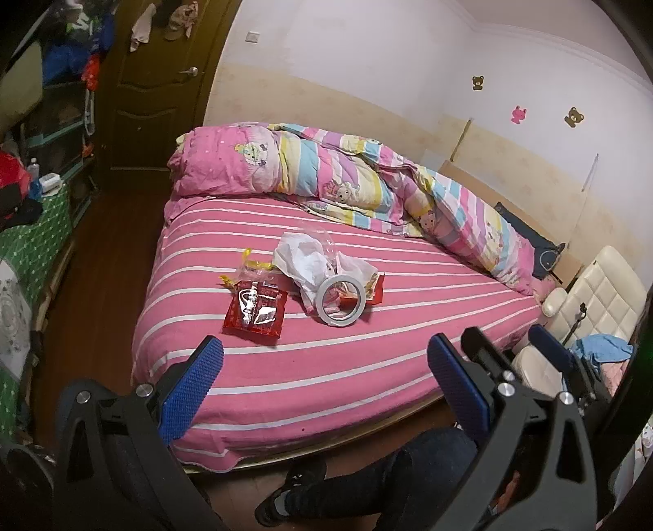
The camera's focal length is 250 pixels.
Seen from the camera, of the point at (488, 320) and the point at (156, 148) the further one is the point at (156, 148).
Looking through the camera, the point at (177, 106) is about 48.0 in away.
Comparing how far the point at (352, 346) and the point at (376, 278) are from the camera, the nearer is the point at (352, 346).
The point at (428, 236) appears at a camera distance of 41.0 in.
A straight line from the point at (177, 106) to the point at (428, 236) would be 68.3 in long.
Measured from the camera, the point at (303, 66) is 54.5 in away.
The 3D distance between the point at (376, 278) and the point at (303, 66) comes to 66.7 in.
